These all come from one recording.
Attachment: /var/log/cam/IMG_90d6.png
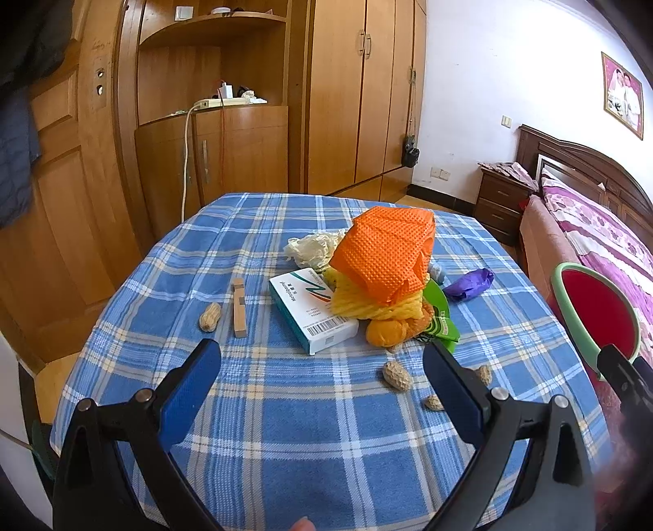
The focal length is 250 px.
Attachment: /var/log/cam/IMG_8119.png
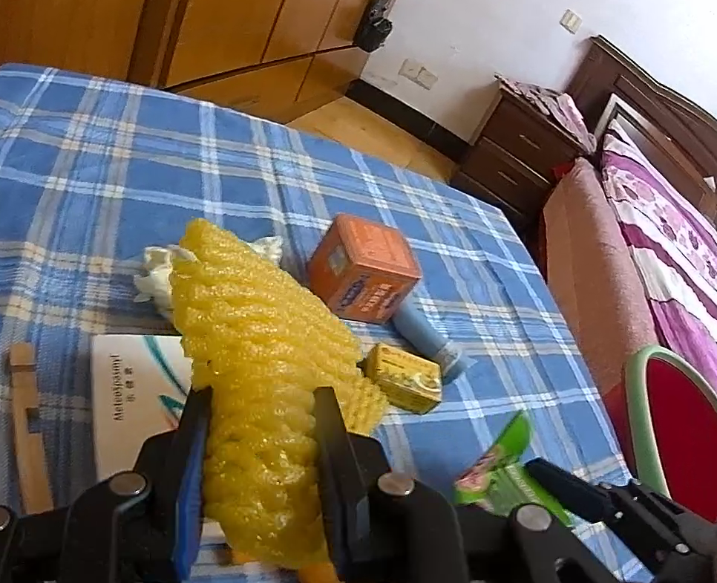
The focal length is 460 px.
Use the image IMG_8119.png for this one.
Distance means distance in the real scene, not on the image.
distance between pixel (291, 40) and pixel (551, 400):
120.9 centimeters
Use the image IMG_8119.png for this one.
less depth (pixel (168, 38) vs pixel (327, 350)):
pixel (327, 350)
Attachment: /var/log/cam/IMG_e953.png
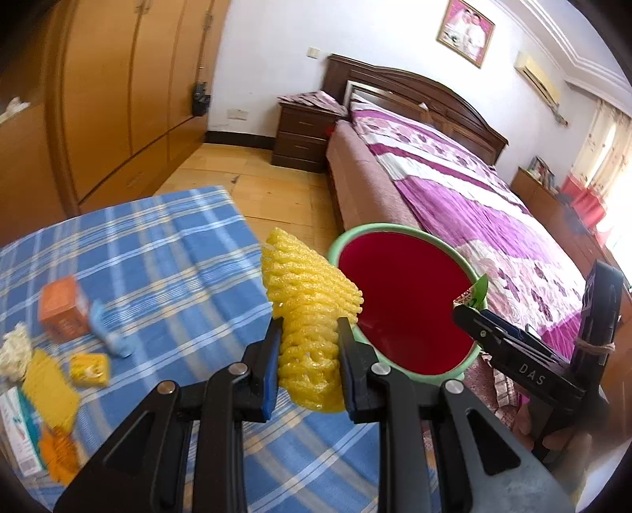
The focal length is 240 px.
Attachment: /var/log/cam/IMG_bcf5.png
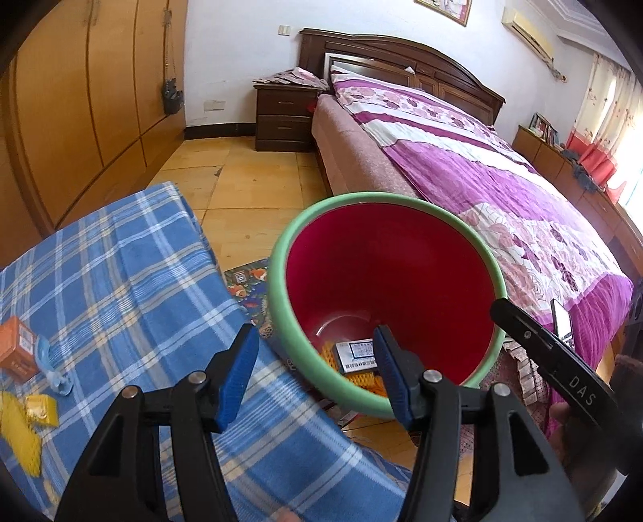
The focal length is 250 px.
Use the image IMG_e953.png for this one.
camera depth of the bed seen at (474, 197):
99.1 centimeters
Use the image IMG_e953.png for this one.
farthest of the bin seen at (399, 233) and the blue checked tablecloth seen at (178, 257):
the bin
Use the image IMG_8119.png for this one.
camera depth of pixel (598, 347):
93.5 centimeters
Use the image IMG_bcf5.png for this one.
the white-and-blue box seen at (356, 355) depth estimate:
34.1 centimeters
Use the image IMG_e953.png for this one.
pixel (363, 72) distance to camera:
149.7 centimeters
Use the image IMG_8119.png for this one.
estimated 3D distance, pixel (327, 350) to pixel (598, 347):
99.2 centimeters
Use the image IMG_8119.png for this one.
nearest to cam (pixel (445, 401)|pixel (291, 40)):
pixel (445, 401)
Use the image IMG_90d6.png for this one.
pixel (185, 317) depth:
21.7 centimeters
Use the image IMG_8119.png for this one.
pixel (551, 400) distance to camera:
32.2 centimeters
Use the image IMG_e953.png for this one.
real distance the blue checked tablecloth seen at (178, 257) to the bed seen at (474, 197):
125.4 centimeters
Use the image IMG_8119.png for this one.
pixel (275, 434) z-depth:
9.4 centimeters
